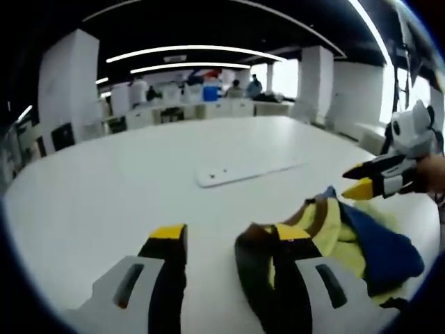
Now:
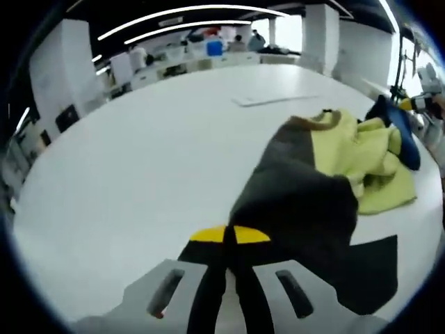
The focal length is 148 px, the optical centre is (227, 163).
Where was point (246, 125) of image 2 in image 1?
[197, 222]
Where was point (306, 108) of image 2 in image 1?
[282, 190]
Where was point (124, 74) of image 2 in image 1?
[121, 107]
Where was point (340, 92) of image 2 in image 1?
[330, 151]
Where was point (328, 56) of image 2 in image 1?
[321, 101]
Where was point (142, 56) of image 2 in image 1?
[143, 90]
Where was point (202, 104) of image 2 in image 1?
[165, 177]
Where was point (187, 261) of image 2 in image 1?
on the gripper
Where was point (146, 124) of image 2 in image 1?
[109, 191]
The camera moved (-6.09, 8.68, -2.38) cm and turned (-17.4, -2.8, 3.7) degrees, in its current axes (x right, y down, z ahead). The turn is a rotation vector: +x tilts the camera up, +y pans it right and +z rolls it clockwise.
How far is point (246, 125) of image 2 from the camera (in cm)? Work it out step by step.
Same point in image 1: (197, 222)
Lens distortion: too large to triangulate
Depth by eye ≈ 23.9 cm
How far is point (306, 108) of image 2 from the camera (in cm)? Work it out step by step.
Same point in image 1: (282, 190)
Lens distortion: too large to triangulate
Depth by eye ≈ 28.3 cm
